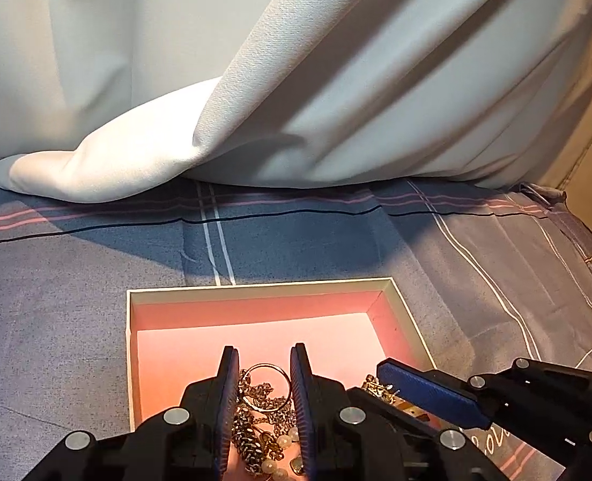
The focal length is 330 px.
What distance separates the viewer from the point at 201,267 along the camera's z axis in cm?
27.5

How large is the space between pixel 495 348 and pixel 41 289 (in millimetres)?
428

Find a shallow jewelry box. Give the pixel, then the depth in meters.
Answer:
(261, 291), 0.223 meters

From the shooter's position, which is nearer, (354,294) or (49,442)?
(49,442)

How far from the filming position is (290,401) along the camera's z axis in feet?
0.693

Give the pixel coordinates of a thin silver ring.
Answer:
(266,387)

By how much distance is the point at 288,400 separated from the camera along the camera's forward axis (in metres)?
0.212

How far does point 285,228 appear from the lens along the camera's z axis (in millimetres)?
334

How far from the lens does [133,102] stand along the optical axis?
0.260 metres

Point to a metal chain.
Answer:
(253, 437)

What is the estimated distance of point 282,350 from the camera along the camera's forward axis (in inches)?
9.47

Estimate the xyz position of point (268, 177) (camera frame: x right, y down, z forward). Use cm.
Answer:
(-2.6, -6.0, 31.2)

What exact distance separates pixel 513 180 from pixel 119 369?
2.624 feet

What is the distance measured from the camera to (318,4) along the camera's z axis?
124 mm

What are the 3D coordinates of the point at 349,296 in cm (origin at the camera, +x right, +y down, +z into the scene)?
(4.3, 4.5, 26.1)

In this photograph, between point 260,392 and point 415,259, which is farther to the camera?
point 415,259

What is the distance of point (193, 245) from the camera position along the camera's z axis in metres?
0.290

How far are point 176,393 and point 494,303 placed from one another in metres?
0.343

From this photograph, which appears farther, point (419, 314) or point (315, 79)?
point (419, 314)

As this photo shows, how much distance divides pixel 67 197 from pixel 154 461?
244 millimetres
